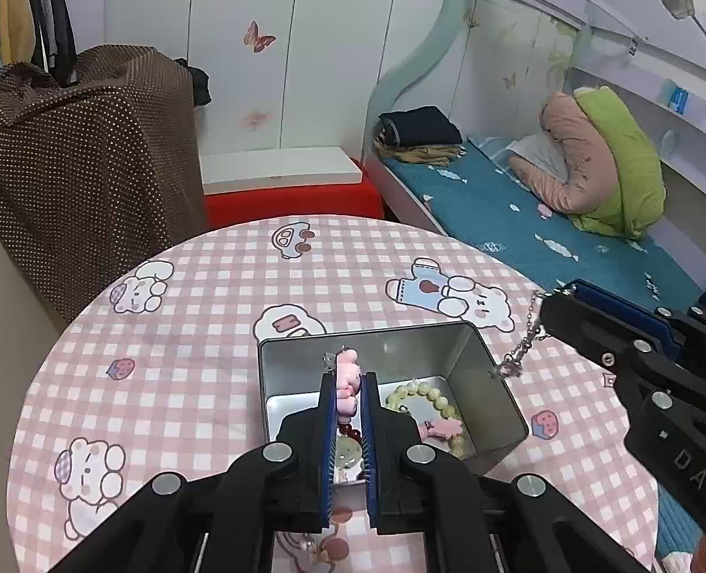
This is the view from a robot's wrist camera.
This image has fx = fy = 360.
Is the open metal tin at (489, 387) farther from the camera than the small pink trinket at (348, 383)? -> Yep.
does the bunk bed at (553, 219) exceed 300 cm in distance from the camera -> Nope.
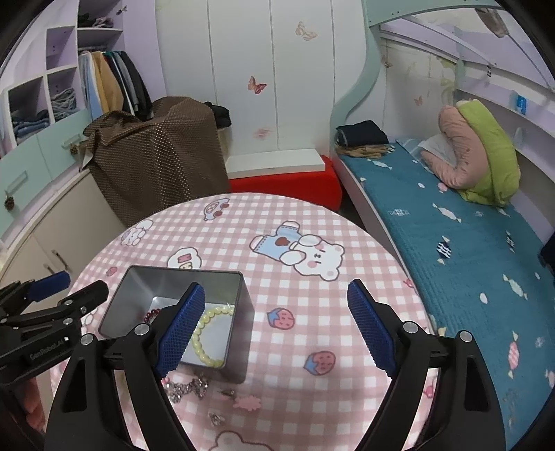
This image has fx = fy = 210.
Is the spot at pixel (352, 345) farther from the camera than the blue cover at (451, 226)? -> Nope.
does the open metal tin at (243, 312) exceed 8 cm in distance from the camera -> Yep.
